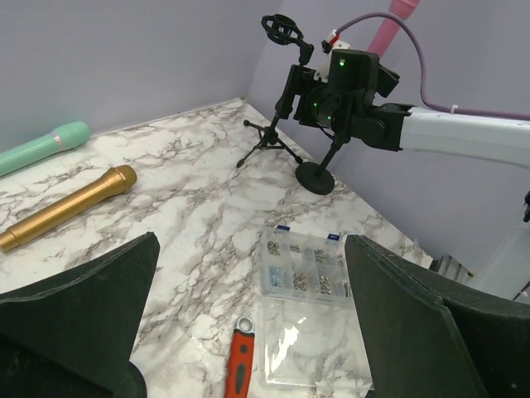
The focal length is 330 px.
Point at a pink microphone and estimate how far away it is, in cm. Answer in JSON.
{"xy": [383, 41], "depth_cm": 61.3}
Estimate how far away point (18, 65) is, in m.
0.49
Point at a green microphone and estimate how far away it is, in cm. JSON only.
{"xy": [72, 134], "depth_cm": 60.5}
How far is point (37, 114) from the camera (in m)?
0.57
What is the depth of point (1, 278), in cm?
43.8
